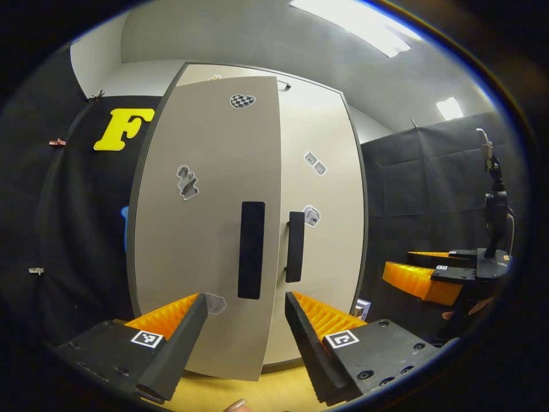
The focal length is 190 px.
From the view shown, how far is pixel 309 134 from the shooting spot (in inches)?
17.14

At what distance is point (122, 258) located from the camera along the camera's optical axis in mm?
566

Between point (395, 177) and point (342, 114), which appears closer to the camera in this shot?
point (342, 114)

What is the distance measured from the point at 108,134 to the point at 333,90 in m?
1.040

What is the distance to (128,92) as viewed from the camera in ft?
1.967

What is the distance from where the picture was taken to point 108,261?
0.519 metres

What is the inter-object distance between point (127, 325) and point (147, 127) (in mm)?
1003

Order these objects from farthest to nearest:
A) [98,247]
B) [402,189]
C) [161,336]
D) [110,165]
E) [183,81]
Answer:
[402,189] > [110,165] > [98,247] > [183,81] > [161,336]

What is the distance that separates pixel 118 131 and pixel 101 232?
22.57 inches

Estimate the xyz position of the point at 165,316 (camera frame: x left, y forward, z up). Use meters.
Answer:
(0.071, 0.087, -0.087)

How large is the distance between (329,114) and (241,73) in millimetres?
307

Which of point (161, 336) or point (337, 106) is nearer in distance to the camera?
point (161, 336)

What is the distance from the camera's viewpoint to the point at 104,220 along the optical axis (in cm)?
53.8

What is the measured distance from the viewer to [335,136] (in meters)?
0.463

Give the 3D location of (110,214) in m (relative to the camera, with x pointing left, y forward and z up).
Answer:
(0.707, 0.557, -0.038)

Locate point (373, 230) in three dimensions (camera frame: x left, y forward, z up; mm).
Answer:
(-725, 1187, -197)

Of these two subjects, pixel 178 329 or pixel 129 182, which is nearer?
pixel 178 329

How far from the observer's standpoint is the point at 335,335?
0.071 metres

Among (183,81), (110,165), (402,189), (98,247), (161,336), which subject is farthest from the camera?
(402,189)

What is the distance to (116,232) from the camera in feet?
1.864

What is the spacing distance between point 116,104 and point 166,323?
1.165 metres

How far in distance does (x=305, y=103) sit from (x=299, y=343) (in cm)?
59.4

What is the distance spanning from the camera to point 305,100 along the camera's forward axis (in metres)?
0.471
